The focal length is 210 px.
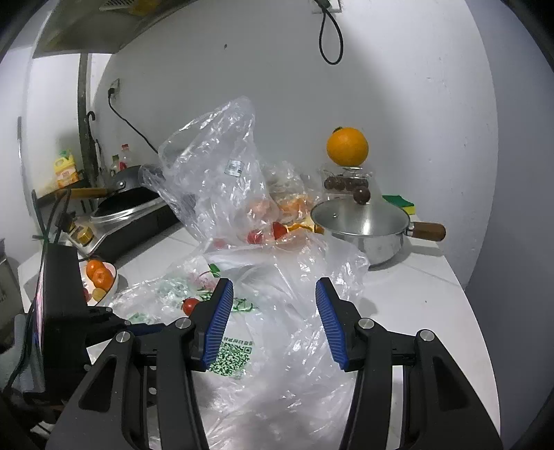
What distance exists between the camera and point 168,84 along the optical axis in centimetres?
60.9

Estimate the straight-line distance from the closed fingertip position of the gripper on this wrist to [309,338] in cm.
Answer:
6.1

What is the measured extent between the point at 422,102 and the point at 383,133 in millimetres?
158

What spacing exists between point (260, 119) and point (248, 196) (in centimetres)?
33.3

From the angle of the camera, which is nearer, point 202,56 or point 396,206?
point 396,206

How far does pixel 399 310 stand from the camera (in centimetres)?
21.4

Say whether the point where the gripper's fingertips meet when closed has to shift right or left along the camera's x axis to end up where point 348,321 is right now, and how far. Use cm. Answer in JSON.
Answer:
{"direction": "right", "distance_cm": 3.0}

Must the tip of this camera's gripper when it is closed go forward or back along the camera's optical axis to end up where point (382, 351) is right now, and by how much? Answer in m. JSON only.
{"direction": "back", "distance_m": 0.071}

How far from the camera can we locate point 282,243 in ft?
0.728

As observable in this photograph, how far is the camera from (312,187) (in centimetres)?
50.7

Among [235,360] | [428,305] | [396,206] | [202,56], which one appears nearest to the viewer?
[235,360]

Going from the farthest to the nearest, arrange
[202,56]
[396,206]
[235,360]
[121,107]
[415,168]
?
[121,107] → [202,56] → [415,168] → [396,206] → [235,360]

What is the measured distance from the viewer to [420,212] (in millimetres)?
524

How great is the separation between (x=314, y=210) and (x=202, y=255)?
20.1 centimetres

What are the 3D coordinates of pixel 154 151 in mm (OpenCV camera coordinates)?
(-488, -306, 741)

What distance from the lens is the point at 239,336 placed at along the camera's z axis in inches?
8.34

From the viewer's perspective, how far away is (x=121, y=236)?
37.1 cm

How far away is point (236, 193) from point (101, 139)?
110.6cm

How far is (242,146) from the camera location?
1.218 ft

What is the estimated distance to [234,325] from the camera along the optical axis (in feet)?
0.751

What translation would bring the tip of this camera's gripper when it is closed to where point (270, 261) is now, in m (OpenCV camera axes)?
(-0.004, -0.001, 0.086)

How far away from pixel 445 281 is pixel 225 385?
317 mm

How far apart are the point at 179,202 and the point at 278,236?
0.249 metres

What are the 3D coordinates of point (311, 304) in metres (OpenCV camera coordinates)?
(0.034, 0.072, 0.184)

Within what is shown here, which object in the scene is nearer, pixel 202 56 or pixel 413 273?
pixel 413 273

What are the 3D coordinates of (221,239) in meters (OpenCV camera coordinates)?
(-0.091, 0.023, 0.368)

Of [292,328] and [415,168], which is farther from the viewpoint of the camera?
[415,168]
